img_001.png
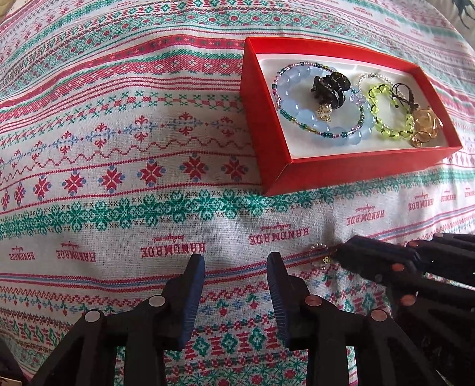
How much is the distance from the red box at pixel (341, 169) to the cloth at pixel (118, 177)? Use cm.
13.9
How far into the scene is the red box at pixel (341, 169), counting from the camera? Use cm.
11.4
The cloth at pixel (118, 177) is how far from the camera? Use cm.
12.8
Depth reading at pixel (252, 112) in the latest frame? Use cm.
13.6
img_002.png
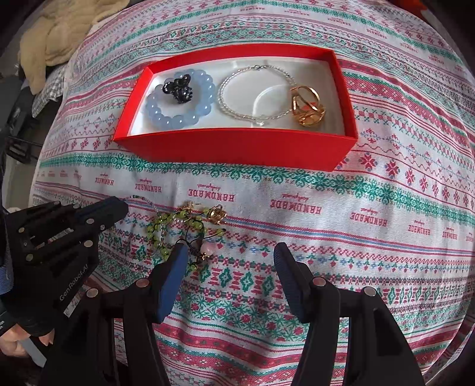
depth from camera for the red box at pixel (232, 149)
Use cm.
12.7
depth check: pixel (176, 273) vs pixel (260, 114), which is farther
pixel (260, 114)
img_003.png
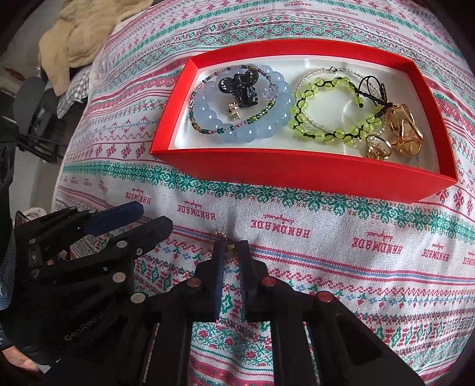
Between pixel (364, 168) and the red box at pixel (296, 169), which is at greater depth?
red box at pixel (296, 169)
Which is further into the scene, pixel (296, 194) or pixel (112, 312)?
pixel (296, 194)
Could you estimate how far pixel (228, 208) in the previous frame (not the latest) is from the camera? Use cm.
15.2
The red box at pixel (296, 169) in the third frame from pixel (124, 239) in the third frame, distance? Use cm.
10.9
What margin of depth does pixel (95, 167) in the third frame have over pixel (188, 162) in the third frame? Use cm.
8.5
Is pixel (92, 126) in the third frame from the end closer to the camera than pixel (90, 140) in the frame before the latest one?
Yep.
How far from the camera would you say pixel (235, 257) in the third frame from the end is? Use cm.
13.3
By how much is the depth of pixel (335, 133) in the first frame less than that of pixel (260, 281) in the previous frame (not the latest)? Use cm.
2.3
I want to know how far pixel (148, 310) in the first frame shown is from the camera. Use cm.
7.1
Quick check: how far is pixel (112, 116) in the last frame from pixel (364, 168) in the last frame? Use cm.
30.0
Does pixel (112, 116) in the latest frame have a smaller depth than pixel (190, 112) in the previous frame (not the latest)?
Nope.
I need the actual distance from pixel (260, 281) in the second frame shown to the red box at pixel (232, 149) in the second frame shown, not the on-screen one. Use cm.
10.5
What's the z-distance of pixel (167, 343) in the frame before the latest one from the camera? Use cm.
13.1
